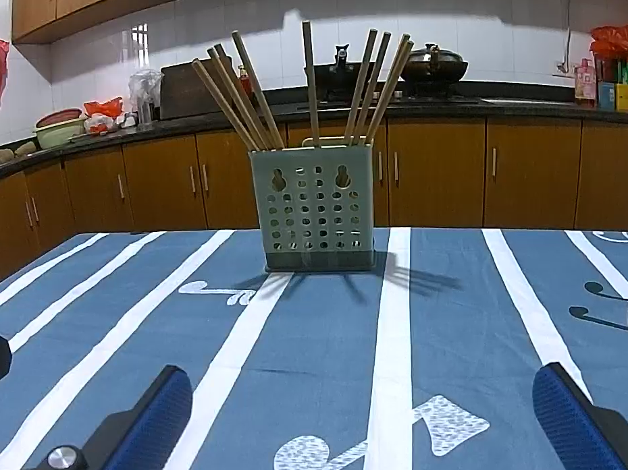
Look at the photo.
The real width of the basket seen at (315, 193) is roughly 127 mm.
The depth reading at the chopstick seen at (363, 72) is 356 mm.
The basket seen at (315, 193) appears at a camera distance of 437 mm.
